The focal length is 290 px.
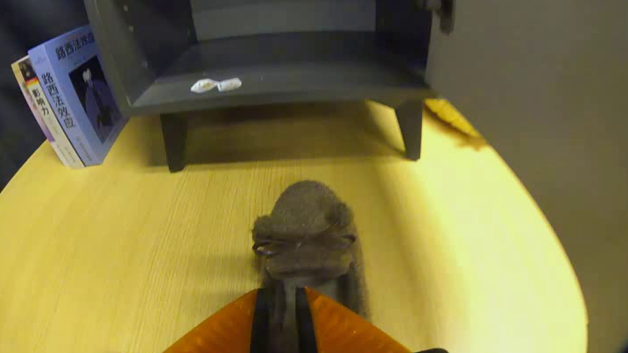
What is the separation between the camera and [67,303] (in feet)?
0.650

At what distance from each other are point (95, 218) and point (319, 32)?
1.608ft

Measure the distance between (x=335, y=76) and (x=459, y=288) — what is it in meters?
0.271

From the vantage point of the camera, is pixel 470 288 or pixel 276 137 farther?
pixel 276 137

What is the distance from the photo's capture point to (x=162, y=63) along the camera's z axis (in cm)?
32.8

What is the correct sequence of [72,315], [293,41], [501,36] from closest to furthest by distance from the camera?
[501,36], [72,315], [293,41]

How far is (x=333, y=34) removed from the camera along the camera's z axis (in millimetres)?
439

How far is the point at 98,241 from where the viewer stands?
0.880 feet

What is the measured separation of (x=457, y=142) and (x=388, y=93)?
0.185 metres

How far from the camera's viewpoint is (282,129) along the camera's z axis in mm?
428

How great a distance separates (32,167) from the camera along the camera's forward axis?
14.78 inches

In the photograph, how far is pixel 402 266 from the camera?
249 mm

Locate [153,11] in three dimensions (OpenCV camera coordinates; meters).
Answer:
(-0.206, -0.256, 0.283)

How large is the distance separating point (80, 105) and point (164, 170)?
188 millimetres

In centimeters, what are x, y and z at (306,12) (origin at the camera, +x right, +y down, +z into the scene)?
(-0.4, -33.3, 44.1)

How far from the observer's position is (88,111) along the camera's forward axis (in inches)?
13.56

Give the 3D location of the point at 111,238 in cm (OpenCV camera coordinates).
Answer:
(-23.5, 8.6, 27.3)

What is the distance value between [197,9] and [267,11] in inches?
5.10

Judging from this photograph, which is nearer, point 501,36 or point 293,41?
point 501,36

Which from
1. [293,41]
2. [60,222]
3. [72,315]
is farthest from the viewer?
[293,41]

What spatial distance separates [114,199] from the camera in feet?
1.055

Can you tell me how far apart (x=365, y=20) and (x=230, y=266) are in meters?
0.503

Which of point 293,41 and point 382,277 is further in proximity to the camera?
point 293,41
